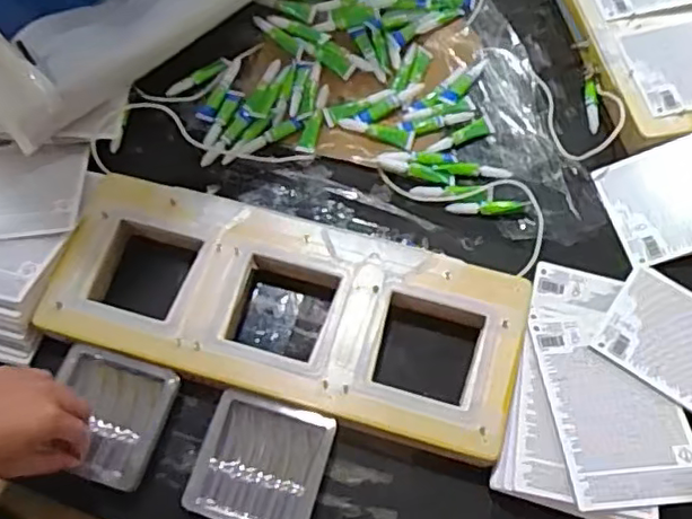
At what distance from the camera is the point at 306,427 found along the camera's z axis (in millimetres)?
572

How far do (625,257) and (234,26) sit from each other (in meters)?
0.494

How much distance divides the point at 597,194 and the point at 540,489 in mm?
307

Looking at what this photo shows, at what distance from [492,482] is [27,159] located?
1.808ft

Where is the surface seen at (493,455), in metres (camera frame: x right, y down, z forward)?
(0.121, 0.160, 0.549)

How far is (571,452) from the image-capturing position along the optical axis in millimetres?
547

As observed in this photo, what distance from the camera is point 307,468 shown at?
554mm

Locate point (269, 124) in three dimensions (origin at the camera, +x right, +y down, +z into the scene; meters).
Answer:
(-0.082, -0.144, 0.717)

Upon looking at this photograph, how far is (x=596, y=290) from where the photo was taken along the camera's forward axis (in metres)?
0.639

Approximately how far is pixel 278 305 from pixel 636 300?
0.337 m

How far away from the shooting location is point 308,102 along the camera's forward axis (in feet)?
2.380

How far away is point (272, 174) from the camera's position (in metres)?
0.703

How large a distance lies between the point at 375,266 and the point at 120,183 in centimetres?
26.8

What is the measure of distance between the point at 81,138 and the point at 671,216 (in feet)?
1.975

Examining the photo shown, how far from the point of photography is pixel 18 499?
1.908ft

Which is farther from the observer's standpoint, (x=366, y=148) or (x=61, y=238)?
(x=366, y=148)

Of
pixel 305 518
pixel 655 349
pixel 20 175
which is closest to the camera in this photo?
pixel 305 518

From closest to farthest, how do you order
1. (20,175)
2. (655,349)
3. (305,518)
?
(305,518) < (655,349) < (20,175)

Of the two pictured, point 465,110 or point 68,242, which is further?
point 465,110

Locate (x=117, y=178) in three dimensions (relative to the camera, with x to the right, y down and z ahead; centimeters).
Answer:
(-22.7, -8.0, 66.8)

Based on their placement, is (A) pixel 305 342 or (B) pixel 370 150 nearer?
(A) pixel 305 342

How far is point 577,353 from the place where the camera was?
1.954ft

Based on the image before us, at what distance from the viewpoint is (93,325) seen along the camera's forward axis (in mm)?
598
